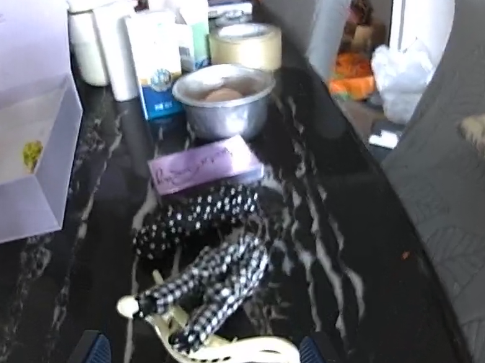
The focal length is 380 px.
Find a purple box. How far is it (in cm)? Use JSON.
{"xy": [228, 158], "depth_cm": 32.4}
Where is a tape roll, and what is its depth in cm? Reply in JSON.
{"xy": [245, 44], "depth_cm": 45.6}
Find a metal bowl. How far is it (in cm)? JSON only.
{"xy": [238, 116], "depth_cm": 33.0}
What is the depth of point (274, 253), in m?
0.267
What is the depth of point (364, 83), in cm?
174.0
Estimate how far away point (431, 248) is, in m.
0.404
